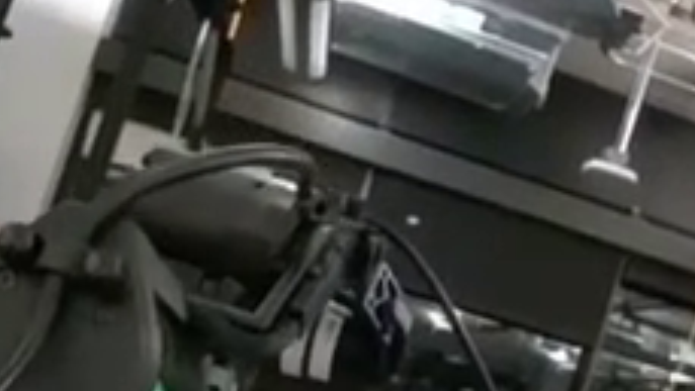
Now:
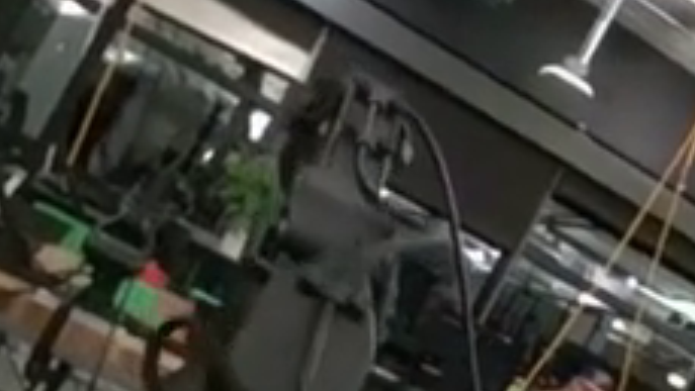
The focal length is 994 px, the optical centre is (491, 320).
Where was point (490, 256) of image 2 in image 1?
[572, 354]
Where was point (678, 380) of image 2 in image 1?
out of view
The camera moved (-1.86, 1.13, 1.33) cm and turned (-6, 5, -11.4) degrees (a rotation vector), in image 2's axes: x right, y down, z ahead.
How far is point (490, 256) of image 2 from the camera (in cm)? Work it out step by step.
In image 1: (572, 354)
Lens distortion: small
Corrected for the turn = (572, 354) rotated by (6, -5, 11.4) degrees = (488, 257)
Parallax in x = 488 - 490 = -2 px, too small to triangulate
Depth ≈ 441.8 cm
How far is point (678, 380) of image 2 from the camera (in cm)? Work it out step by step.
In image 1: out of view, so can't triangulate
Depth ≈ 457.3 cm
